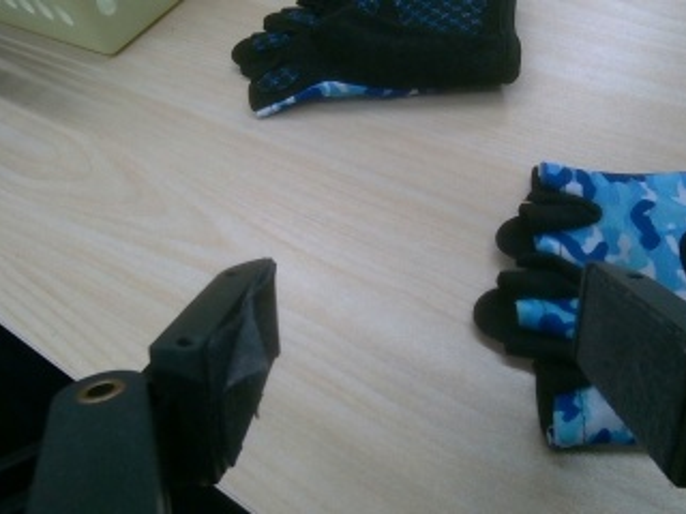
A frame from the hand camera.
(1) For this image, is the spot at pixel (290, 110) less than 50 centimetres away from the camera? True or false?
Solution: true
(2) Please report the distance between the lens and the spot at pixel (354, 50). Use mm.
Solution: 193 millimetres
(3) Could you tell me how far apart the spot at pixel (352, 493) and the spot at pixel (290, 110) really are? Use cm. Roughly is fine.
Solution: 15 centimetres
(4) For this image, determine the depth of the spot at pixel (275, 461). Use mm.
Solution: 131 millimetres
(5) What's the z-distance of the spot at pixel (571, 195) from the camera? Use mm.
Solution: 146 millimetres
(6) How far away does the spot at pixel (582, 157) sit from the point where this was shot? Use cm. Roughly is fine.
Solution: 17 centimetres
